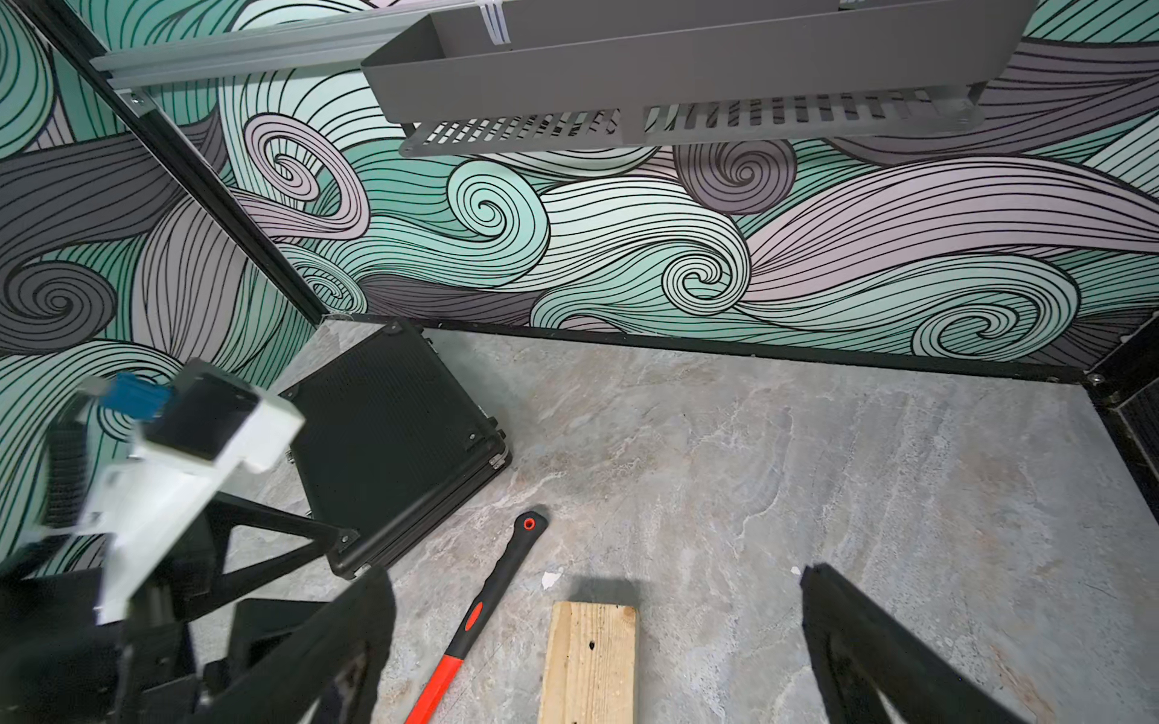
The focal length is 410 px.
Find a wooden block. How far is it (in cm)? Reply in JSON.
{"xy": [589, 670], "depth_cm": 34.4}
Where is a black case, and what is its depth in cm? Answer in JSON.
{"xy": [396, 448], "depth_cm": 49.5}
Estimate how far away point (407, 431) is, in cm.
50.8
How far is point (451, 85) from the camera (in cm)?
27.6
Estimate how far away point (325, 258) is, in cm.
70.3
